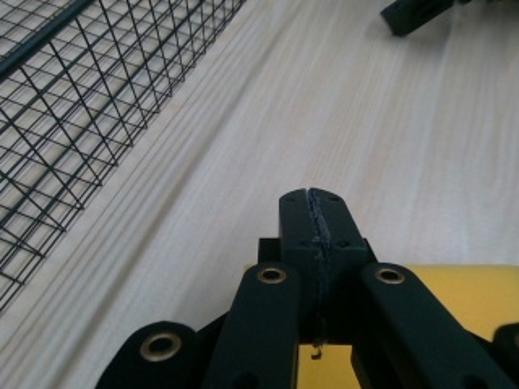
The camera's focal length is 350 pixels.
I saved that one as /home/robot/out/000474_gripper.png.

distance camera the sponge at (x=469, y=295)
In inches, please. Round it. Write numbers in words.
Six inches.

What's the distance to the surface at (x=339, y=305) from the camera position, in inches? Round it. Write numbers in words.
Three inches.

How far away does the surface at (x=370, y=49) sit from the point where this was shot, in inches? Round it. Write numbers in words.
Nine inches.

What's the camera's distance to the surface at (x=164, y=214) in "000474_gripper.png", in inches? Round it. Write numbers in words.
Seven inches.

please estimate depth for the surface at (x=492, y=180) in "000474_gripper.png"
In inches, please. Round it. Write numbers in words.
Seven inches.

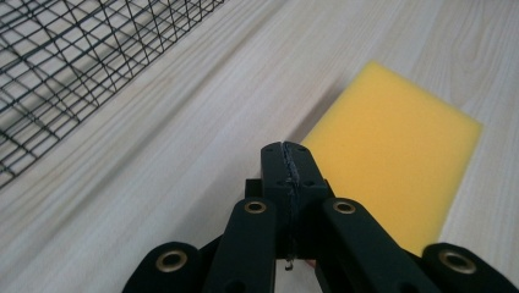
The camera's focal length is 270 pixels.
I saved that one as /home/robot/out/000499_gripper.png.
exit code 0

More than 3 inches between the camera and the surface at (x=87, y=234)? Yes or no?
Yes.

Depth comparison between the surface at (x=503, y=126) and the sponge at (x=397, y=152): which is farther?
The surface at (x=503, y=126).

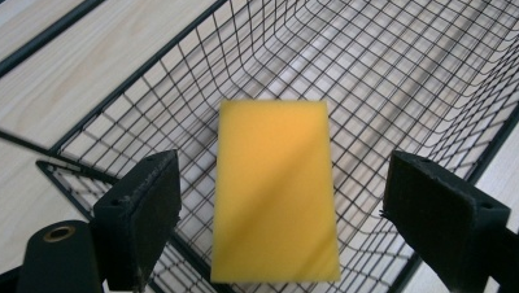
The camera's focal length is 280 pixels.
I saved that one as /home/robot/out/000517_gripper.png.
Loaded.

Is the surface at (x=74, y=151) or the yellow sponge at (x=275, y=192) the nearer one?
The yellow sponge at (x=275, y=192).

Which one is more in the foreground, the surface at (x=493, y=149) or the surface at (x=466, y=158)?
The surface at (x=493, y=149).

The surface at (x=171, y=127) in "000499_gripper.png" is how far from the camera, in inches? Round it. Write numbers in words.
Six inches.

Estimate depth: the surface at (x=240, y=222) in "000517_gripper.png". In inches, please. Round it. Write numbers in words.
Six inches.

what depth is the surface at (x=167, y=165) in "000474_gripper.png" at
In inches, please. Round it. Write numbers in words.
Seven inches.

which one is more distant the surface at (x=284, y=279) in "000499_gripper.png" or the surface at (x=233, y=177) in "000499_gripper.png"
The surface at (x=233, y=177) in "000499_gripper.png".

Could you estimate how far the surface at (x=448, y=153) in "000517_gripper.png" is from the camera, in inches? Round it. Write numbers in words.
Eight inches.

